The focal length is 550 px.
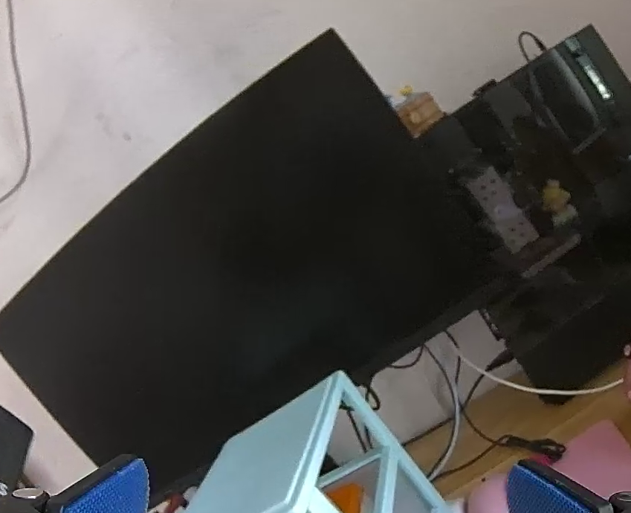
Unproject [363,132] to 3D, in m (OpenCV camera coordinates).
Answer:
(0.050, -0.133, 0.585)

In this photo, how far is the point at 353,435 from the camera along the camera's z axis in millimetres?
963

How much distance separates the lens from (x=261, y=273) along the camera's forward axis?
2.040 ft

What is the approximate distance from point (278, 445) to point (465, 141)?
46.9cm

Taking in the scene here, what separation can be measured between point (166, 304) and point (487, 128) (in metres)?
0.47

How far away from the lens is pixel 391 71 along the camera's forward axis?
34.35 inches

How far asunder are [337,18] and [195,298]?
530 millimetres

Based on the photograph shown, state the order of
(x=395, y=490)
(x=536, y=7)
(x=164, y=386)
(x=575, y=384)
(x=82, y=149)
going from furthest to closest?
(x=82, y=149)
(x=536, y=7)
(x=575, y=384)
(x=164, y=386)
(x=395, y=490)

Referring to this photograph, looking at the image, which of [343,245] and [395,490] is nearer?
[395,490]

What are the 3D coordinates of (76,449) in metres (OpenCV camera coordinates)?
(-0.503, 0.389, 1.039)

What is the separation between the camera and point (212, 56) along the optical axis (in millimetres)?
895

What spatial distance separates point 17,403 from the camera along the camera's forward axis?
103.7cm

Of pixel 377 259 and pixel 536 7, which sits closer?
pixel 377 259

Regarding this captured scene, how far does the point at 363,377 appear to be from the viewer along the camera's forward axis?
638 mm

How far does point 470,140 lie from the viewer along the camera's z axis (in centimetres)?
71.6

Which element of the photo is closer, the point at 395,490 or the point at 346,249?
the point at 395,490

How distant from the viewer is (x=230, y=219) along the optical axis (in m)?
0.61

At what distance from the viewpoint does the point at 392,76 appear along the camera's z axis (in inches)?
34.40

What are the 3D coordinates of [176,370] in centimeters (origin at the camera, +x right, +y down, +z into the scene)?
(-16.9, 13.5, 65.1)

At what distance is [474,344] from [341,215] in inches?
15.68

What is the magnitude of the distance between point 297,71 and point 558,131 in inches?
14.63

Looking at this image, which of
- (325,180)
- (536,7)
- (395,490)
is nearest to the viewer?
(395,490)

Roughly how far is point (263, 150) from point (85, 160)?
1.649ft
